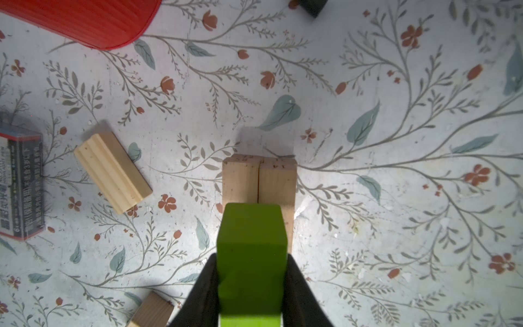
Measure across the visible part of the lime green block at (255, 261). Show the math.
Actual size ≈ 2.8 cm
Edges: (217, 260), (286, 263)
Apparent size = √((286 − 217)² + (263 − 260)²) = 69 px
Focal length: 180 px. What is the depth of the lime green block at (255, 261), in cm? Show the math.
Depth = focal length × actual size ÷ apparent size = 180 × 2.8 ÷ 69 = 7.3 cm
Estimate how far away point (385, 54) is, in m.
0.124
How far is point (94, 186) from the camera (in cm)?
16.8
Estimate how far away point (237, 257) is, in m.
0.075
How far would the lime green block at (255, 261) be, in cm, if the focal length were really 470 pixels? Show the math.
Depth = focal length × actual size ÷ apparent size = 470 × 2.8 ÷ 69 = 19.1 cm
